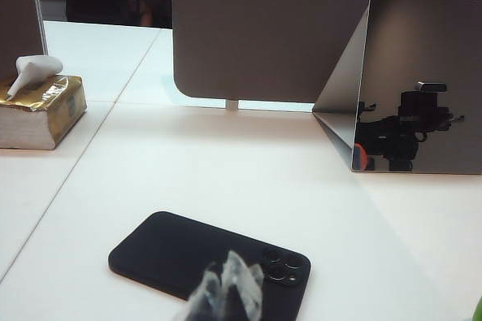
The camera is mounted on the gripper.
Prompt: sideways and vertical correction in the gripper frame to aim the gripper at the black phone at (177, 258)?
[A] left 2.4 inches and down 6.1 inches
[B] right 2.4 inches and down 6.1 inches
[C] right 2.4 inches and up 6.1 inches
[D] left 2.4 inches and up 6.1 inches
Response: A

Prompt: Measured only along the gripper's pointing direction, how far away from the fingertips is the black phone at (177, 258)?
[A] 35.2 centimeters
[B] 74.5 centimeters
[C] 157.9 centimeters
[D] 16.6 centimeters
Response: D

